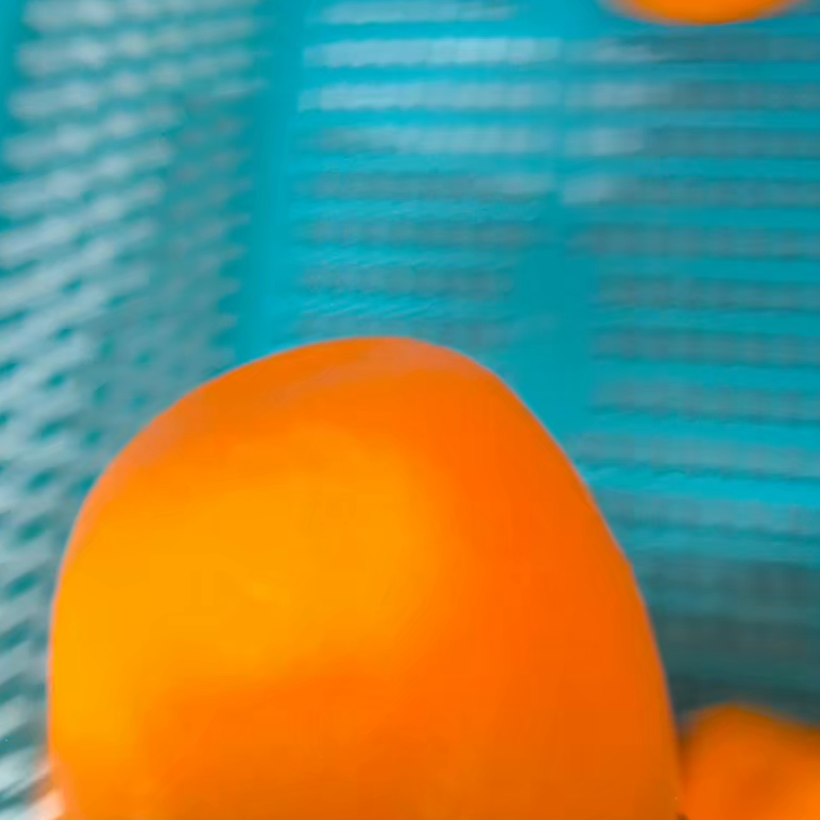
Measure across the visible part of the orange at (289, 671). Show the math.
Physical span ≈ 5.5 cm
Edge pixels: (49, 671), (661, 671)
Apparent span = 661 - 49 = 612 px
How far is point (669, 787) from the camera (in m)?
0.064
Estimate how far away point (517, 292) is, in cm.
22.9
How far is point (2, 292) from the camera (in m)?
0.149
